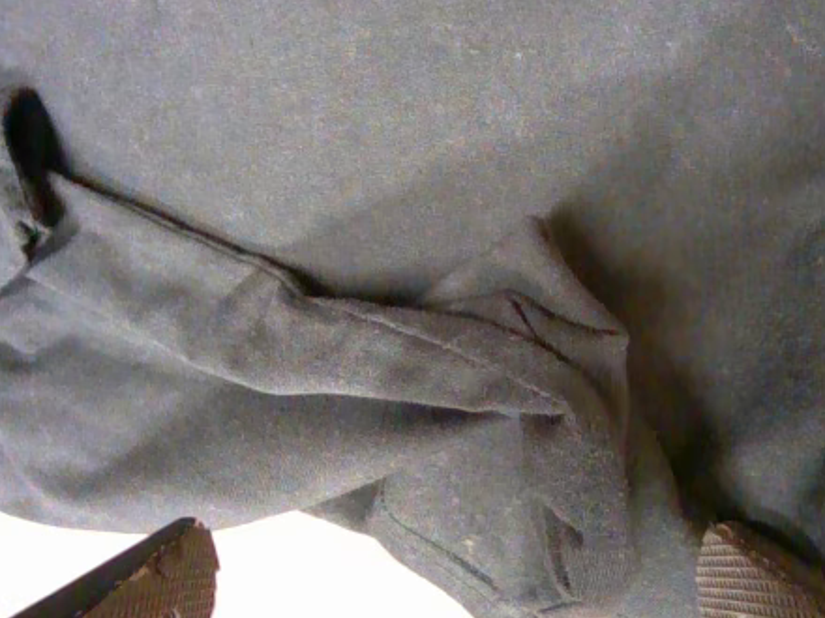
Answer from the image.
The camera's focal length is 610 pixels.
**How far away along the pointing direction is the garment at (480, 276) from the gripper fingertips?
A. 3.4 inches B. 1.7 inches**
A

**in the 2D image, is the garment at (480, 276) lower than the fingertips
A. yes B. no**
B

